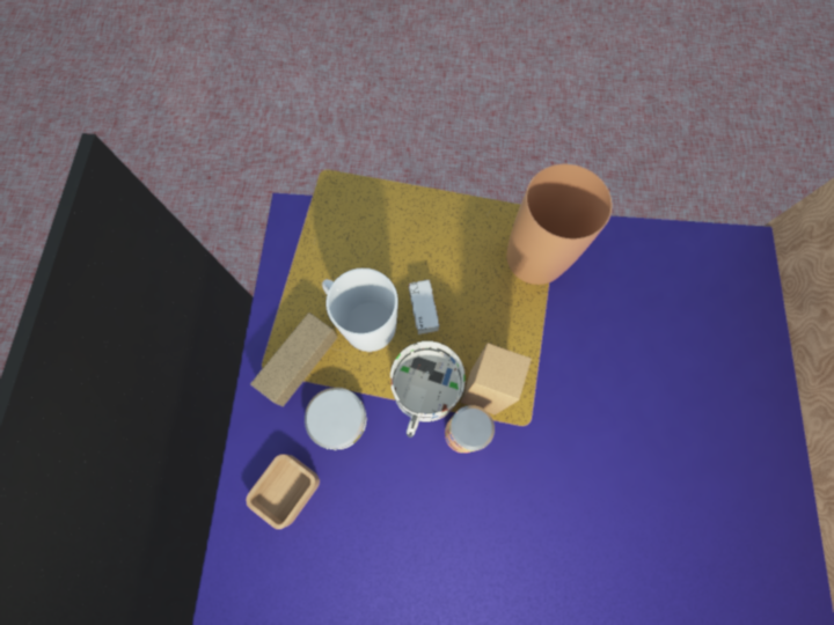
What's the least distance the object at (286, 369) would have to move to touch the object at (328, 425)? 3 cm.
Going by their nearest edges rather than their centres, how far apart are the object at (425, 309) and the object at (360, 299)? 3 cm.
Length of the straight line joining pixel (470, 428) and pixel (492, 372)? 8 cm.
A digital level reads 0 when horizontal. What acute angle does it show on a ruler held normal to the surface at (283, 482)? 90°.
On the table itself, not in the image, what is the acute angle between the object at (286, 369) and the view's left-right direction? 54°.
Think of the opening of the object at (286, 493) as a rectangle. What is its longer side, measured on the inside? 7 cm.
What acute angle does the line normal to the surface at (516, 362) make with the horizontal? 90°.
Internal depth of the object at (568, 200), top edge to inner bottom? 17 cm.
